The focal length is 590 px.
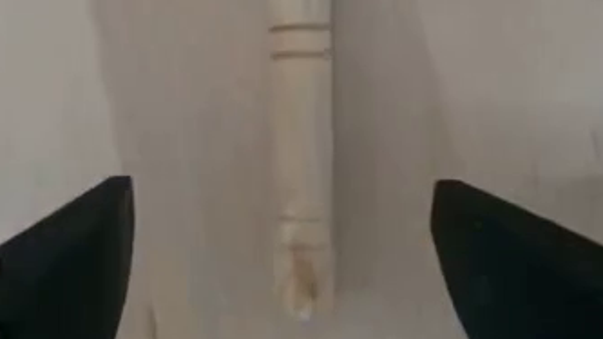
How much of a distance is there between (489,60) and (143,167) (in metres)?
0.102

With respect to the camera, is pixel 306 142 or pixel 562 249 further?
pixel 306 142

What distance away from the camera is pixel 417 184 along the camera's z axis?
16.4 cm

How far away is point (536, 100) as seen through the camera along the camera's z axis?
0.158m

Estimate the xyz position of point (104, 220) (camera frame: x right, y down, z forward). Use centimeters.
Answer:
(-2.9, 0.7, 8.4)

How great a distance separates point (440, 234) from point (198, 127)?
0.087m

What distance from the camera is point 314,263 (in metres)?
0.167

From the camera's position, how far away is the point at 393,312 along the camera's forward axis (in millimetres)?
168

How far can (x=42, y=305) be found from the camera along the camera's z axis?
6.5 cm

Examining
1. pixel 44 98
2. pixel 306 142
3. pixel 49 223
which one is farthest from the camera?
pixel 44 98

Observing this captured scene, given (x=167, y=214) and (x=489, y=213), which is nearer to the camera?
(x=489, y=213)

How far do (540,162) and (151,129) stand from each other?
0.353ft

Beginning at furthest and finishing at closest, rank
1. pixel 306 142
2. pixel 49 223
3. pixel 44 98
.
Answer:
pixel 44 98
pixel 306 142
pixel 49 223

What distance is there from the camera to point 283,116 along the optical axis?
0.157 meters

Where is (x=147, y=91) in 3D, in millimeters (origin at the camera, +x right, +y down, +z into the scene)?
(-47, -24, 173)

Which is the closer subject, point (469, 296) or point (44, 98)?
point (469, 296)

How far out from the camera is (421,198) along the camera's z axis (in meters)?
0.164

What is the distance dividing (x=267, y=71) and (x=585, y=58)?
0.082m

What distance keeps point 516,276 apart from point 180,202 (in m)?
0.110

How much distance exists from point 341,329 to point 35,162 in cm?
10.6

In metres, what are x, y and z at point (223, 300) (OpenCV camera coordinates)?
(-0.023, 0.038, 0.175)

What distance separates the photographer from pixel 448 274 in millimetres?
105

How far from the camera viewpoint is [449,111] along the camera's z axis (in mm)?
161
